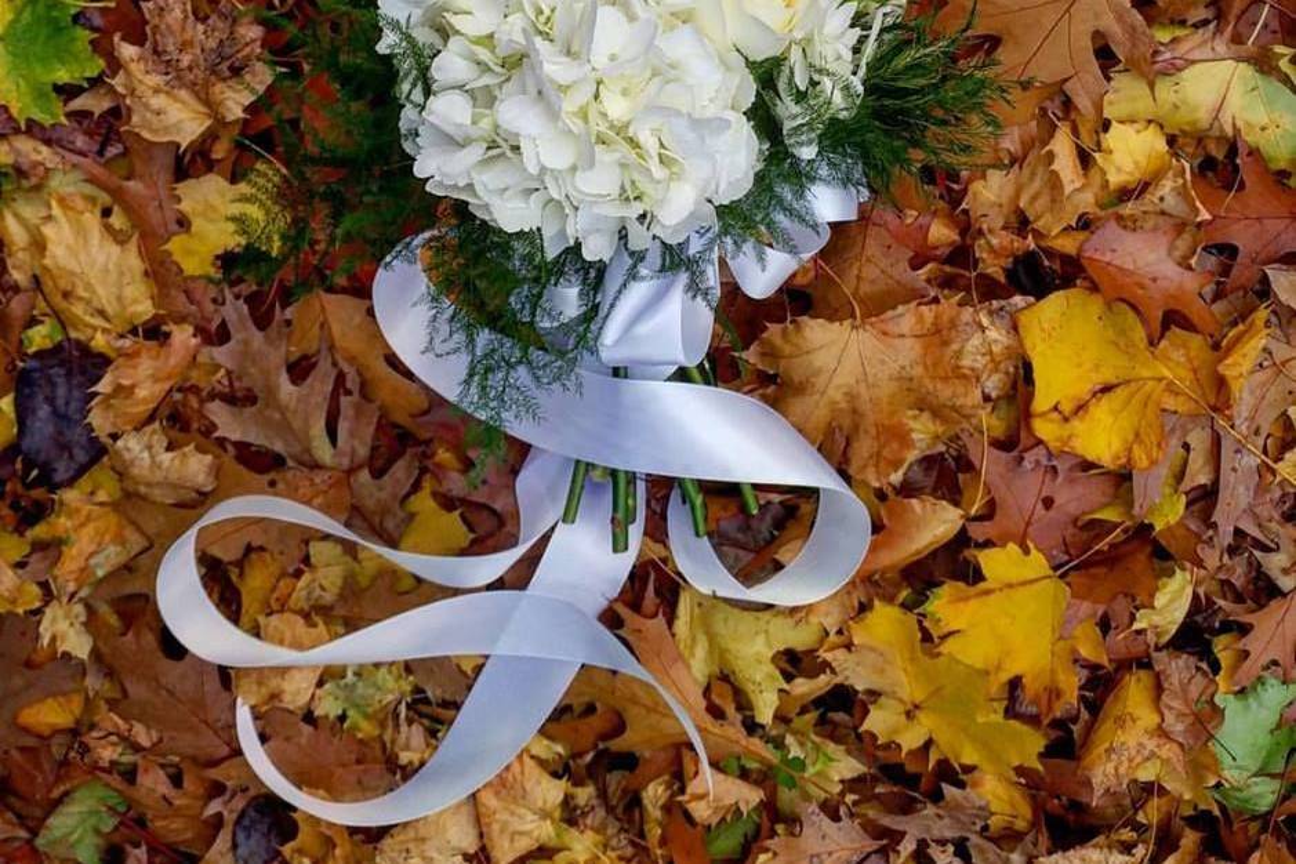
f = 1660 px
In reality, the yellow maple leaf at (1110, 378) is 12.3 cm wide.
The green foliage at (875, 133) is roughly 8.7 cm across.
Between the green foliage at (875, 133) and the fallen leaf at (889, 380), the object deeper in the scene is the fallen leaf.
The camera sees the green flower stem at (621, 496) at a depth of 101.1 cm.
